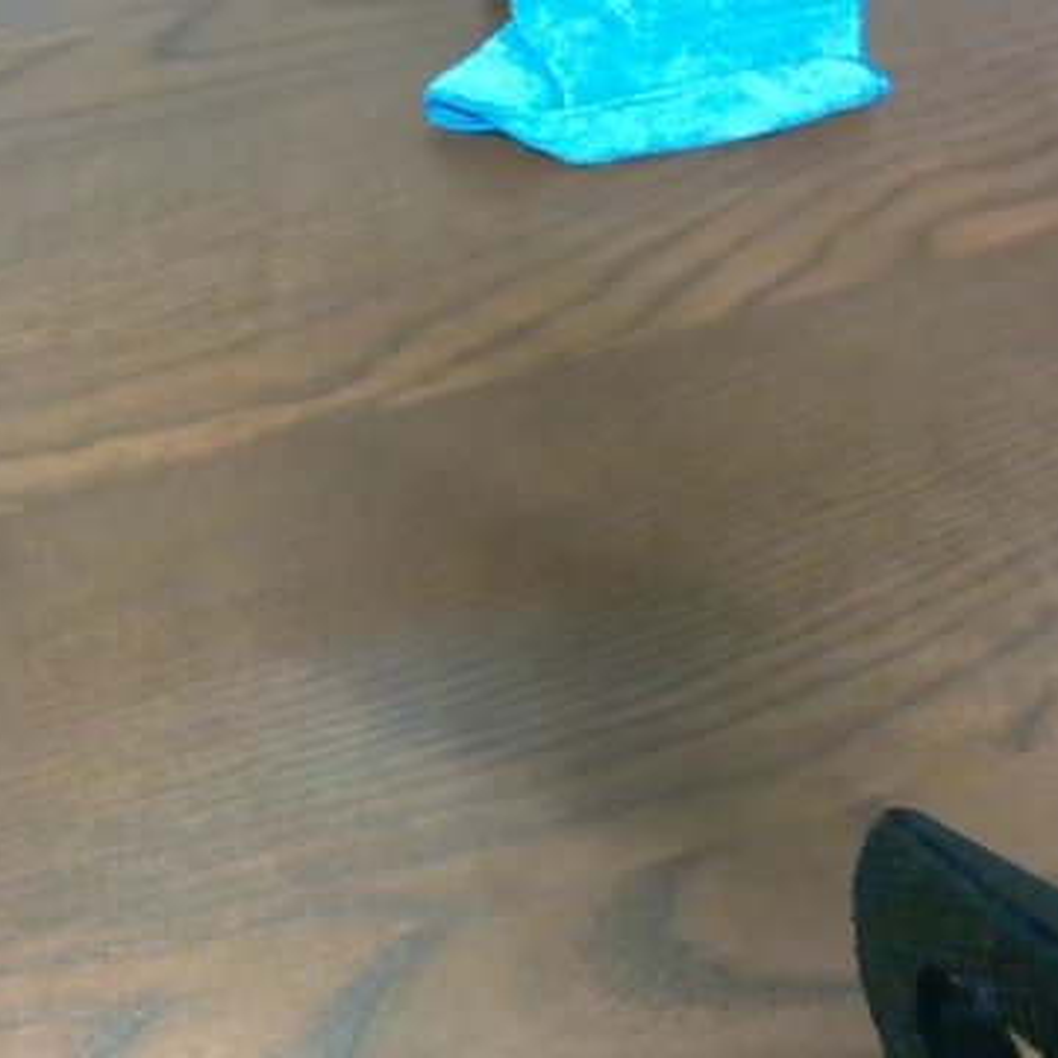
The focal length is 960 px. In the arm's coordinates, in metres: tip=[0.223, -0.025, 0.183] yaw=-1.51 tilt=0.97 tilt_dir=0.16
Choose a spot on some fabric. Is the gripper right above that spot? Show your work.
Fabric: at (606, 77)
Going straight down, the gripper lands at: (488, 1008)
Gap right in the picture ≈ 0.068 m
Gap up in the picture ≈ 0.359 m
Picture right, in the arm's axes = (cos(yaw), sin(yaw)) = (cos(-1.51), sin(-1.51)) = (0.061, -0.998)
Picture up, in the arm's axes = (-sin(yaw), cos(yaw)) = (0.998, 0.061)
Move = gap right × picture right + gap up × picture up = 0.068 × (0.061, -0.998) + 0.359 × (0.998, 0.061) = (0.362, -0.046) m
New position = tip + move = (0.223, -0.025) + (0.362, -0.046) = (0.585, -0.071) m
Length of the move = √(0.362² + (-0.046)²) = 0.365 m
Lined up (within 0.02 m)? 0.365 ≥ 0.02, so no
